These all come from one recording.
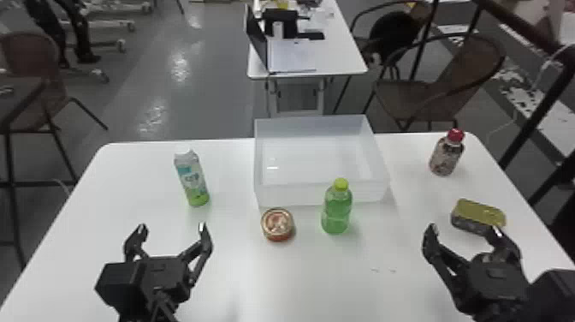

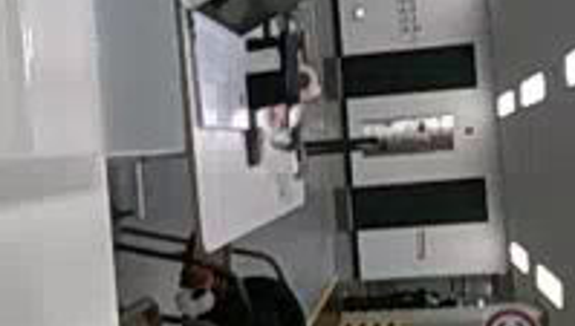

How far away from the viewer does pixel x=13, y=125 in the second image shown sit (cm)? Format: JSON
{"answer_cm": 36.0}
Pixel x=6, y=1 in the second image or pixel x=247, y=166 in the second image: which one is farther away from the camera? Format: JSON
{"answer": "pixel x=247, y=166 in the second image"}
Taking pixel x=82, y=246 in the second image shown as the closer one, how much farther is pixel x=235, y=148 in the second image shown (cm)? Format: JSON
{"answer_cm": 94.5}
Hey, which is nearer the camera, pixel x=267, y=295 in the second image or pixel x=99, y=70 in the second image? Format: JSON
{"answer": "pixel x=99, y=70 in the second image"}
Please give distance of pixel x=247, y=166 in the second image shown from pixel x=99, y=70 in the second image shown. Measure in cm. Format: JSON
{"answer_cm": 101.3}
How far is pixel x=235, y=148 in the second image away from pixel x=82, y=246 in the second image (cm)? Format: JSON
{"answer_cm": 95.4}
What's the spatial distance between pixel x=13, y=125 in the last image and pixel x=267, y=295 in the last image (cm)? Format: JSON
{"answer_cm": 150.9}
